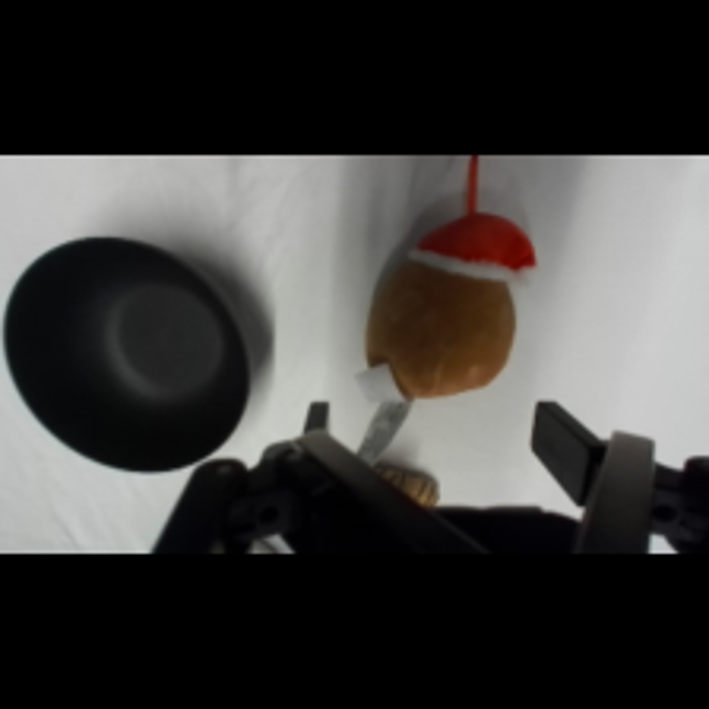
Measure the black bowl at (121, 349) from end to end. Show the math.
Real size ≈ 15.9 cm
Edge pixels: (51, 431), (201, 281)
Size in the image = √((201 − 51)² + (431 − 281)²) = 212 px
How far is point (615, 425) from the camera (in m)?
0.329
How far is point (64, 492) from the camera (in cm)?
38.2
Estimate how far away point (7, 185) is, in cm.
29.5
